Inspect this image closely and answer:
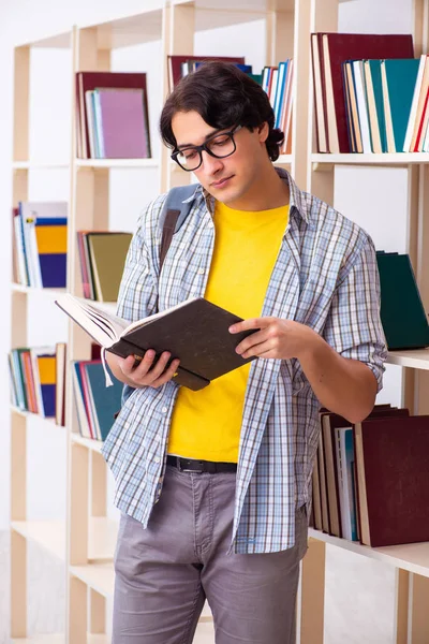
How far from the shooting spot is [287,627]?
2767 millimetres

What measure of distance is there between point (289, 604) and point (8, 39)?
540 cm

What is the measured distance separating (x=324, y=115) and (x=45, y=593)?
343cm

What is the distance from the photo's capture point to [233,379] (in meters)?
2.68

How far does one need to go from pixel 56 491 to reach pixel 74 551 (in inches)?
113

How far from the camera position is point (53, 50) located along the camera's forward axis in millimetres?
7548

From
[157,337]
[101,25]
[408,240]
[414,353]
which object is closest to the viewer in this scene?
[157,337]

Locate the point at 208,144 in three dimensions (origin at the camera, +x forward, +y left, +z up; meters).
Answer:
(2.58, 0.01, 0.31)

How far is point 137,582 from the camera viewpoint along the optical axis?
2.75 m

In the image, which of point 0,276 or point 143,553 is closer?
point 143,553

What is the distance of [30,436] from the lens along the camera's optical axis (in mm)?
7771

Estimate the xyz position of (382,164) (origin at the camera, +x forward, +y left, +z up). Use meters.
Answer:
(3.50, -0.40, 0.37)

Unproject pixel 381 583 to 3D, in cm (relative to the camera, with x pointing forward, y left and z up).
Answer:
(654, -74, -115)

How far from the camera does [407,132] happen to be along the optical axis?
124 inches

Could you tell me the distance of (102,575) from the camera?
4.75m

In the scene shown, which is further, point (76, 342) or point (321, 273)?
point (76, 342)

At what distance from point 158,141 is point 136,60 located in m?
0.43

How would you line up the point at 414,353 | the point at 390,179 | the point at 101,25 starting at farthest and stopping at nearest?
the point at 390,179
the point at 101,25
the point at 414,353

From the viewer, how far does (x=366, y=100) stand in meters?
3.20

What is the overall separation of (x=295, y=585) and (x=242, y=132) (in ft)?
2.80

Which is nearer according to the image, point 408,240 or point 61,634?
point 408,240

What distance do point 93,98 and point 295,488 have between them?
2216 mm

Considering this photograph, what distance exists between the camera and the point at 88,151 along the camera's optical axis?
471 centimetres
